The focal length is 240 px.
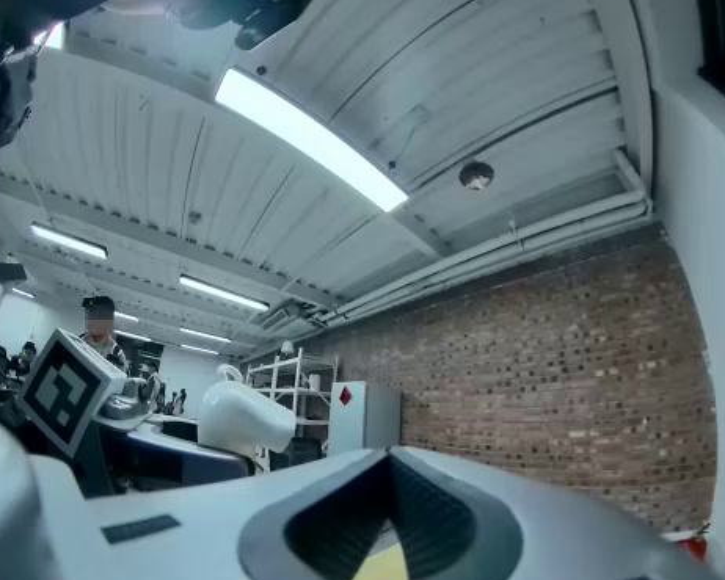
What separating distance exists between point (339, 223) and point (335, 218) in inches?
2.69

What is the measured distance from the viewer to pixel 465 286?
2.155m

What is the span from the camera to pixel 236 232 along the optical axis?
91.67 inches

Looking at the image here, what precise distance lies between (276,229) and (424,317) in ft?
5.594

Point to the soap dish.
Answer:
[251, 414]

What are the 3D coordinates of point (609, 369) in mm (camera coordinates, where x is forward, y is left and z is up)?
(1001, -1595, -459)

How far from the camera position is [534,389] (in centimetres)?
134.3

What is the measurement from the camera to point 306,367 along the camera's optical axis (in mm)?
3313

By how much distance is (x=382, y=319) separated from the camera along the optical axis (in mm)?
2897

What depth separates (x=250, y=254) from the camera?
2.649 m

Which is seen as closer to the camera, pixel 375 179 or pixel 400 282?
pixel 375 179

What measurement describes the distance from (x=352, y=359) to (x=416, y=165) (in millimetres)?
2395

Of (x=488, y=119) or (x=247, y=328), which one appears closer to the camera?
(x=488, y=119)

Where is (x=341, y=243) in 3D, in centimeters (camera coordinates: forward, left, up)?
(240.0, 21.4, 46.5)

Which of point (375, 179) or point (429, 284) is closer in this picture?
point (375, 179)

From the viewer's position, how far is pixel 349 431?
183.5cm

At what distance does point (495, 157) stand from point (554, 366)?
4.959 ft

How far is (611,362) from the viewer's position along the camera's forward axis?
1.006 metres
